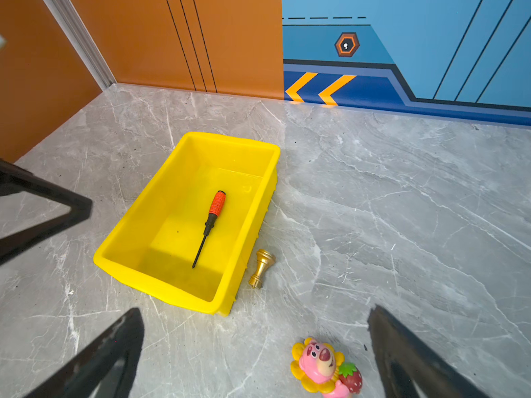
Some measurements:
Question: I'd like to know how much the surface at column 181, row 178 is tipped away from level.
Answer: 88°.

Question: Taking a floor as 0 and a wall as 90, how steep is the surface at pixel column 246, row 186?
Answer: 1°.

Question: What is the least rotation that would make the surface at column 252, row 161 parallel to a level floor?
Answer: 90°.

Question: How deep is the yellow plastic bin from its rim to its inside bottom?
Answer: 2.9 inches.

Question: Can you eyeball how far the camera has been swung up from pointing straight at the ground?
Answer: 36°.

